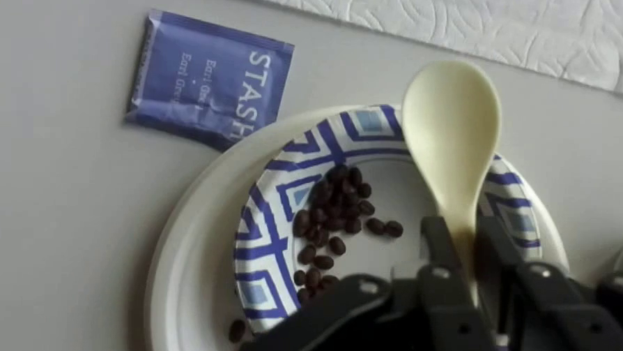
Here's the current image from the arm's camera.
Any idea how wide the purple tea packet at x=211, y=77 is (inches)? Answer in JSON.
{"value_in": 3.0}
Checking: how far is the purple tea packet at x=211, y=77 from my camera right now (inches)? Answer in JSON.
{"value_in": 10.6}
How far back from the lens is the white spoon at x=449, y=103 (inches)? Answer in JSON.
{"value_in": 7.3}
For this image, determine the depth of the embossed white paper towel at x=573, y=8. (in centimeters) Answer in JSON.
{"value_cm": 27.6}
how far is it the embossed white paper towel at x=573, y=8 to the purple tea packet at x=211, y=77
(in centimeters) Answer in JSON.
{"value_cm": 19.8}
